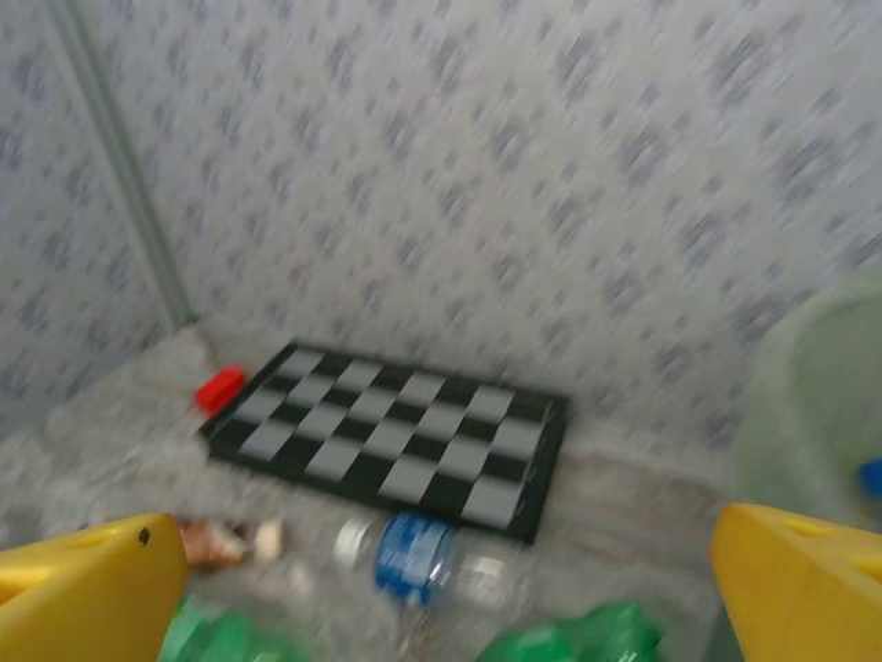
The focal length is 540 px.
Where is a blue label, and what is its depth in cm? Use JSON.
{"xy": [415, 555], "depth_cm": 40.5}
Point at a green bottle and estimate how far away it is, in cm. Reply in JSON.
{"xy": [613, 633], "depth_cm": 35.1}
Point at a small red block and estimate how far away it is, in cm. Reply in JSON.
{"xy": [215, 393], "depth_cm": 62.7}
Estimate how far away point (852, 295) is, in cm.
26.0
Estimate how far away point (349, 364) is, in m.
0.644
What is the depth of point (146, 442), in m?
0.610
